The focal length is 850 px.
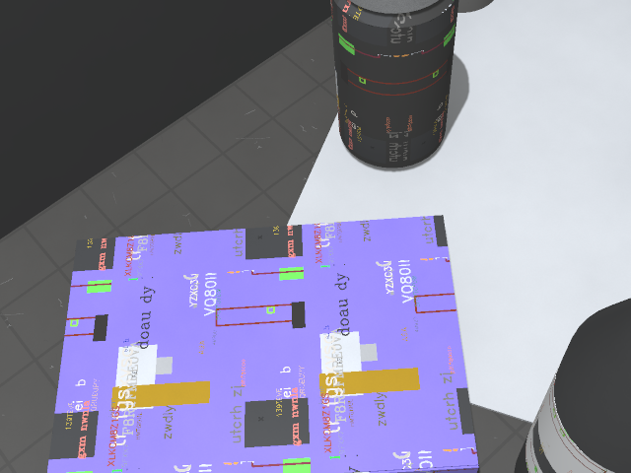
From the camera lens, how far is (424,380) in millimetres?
425

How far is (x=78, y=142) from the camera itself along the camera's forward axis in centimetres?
88.6

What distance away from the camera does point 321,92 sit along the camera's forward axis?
1.844ft

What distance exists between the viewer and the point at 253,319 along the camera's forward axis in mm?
449

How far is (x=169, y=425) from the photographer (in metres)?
0.421

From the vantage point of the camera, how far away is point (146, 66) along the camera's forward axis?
88.2cm

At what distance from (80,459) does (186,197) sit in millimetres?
176

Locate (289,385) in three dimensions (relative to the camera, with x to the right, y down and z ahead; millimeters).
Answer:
(-13, 75, 428)

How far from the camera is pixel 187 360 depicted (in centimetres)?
43.9

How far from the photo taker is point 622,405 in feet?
0.910

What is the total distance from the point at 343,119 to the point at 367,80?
0.054 metres

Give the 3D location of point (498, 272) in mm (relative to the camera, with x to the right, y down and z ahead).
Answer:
(104, 20, 481)

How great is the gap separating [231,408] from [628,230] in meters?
0.249

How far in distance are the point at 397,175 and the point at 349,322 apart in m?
0.117

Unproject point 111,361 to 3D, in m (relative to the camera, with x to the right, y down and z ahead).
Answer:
(-0.106, 0.065, 0.442)

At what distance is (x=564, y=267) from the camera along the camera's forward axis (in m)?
0.480
